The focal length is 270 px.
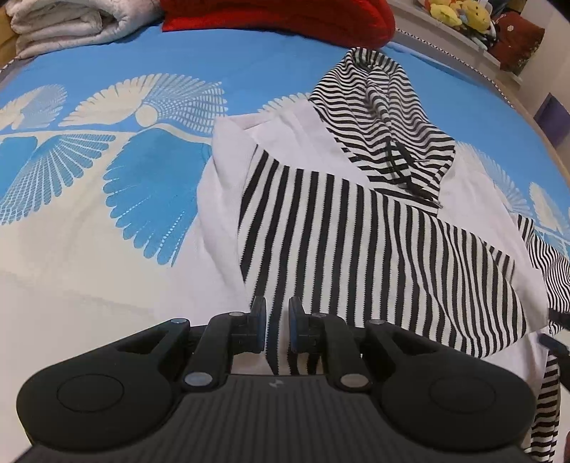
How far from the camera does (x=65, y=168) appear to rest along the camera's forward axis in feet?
0.76

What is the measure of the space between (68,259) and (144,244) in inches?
3.23

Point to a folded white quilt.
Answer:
(60, 25)

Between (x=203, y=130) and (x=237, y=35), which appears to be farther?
(x=237, y=35)

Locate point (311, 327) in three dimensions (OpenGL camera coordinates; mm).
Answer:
(13, -36, -102)

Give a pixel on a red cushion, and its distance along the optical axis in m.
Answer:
(278, 15), 0.453 m

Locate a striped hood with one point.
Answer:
(385, 118)

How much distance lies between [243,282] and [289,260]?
4.2 cm

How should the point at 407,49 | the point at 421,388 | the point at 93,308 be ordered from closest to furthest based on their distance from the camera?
the point at 421,388
the point at 93,308
the point at 407,49

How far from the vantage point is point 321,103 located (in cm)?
32.6

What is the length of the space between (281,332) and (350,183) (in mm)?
164

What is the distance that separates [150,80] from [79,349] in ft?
1.27

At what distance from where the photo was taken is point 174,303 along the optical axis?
7.49 inches

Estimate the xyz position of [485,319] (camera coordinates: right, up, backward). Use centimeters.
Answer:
(23.2, -9.1, -22.3)

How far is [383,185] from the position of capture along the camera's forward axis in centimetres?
28.1

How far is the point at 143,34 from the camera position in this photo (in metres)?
0.44

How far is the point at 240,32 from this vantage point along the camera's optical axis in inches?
18.53

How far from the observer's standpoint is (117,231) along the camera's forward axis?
0.689 ft

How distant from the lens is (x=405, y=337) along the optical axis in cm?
8.1

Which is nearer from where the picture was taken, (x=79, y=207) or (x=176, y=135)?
(x=79, y=207)
